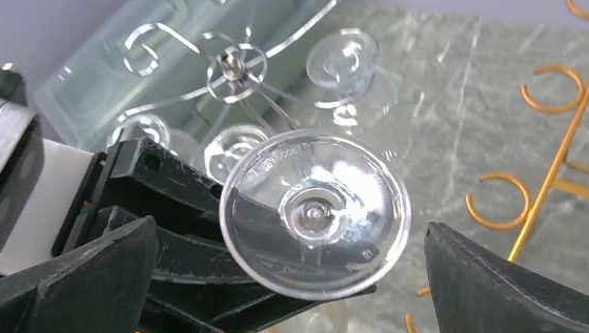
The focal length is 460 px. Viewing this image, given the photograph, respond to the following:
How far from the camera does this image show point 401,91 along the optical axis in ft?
2.343

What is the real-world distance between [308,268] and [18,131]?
4.11 inches

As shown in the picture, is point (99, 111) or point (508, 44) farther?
point (508, 44)

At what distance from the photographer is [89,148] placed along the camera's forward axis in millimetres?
611

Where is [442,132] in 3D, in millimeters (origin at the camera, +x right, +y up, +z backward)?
(214, 49, -656)

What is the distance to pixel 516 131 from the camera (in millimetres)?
615

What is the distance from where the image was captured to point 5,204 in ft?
0.503

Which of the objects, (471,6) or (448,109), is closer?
(448,109)

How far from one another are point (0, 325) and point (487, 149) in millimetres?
630

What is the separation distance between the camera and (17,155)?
0.493 ft

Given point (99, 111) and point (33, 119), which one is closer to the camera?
point (33, 119)

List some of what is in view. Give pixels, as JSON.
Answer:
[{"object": "clear rack", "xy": [232, 65]}]

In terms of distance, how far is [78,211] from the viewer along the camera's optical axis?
0.619 feet

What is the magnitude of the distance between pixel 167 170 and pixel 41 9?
686 millimetres

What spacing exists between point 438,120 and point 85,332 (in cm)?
63.1

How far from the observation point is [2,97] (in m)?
0.149

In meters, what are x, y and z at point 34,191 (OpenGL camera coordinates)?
(-0.103, -0.010, -0.183)

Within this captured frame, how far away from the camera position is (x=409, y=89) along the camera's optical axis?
2.336 feet
